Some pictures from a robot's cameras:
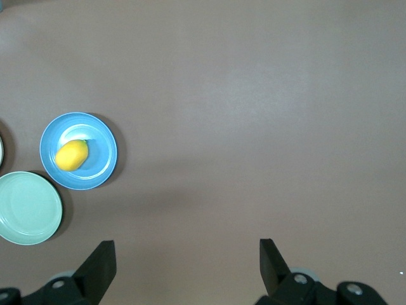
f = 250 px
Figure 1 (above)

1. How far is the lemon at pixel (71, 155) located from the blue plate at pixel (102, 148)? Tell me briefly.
Around 7.6 cm, point to point.
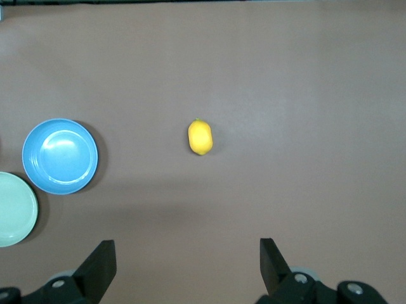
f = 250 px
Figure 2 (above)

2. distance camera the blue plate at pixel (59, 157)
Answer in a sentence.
It's 65.2 cm away.
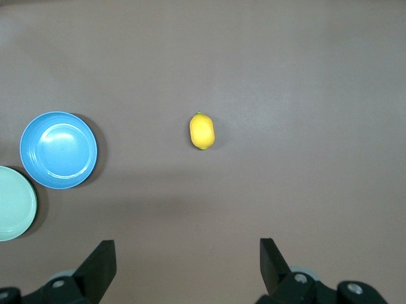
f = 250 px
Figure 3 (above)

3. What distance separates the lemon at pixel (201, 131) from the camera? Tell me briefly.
Roughly 57.0 cm.
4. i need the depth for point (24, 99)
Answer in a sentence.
The depth is 64.0 cm.
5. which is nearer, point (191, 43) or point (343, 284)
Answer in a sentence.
Point (343, 284) sits closer.
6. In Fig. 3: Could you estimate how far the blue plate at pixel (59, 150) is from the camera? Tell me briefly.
Depth: 63.8 cm.
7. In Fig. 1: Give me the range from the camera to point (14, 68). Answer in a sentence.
That's 62.6 cm.
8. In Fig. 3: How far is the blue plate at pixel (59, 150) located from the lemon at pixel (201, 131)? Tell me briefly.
Straight line: 38.3 cm.
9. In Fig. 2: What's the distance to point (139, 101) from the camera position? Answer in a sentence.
It's about 65.0 cm away.
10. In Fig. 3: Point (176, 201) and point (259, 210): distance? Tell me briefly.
roughly 22.0 cm
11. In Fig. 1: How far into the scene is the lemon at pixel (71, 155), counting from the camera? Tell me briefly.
Somewhere near 58.5 cm.
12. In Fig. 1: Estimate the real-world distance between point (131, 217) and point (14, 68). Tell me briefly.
Approximately 48.9 cm.
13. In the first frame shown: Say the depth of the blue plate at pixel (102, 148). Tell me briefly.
Approximately 63.5 cm.
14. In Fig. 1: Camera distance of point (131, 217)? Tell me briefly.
Depth: 66.1 cm.
